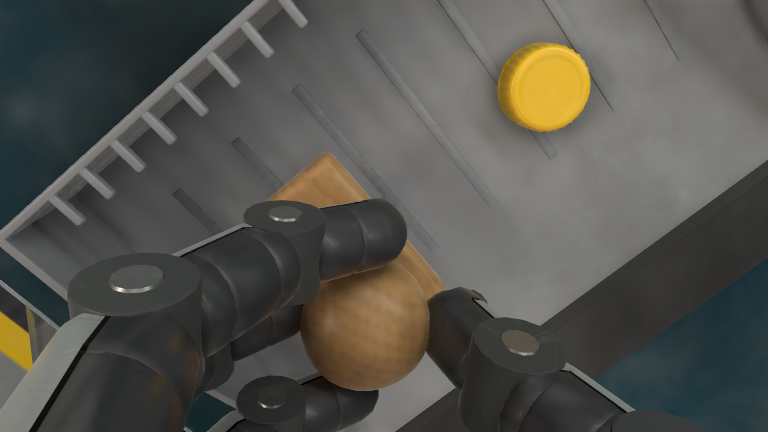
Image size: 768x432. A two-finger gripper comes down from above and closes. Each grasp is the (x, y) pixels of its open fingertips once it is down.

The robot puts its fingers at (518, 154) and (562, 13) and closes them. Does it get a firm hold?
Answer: Yes

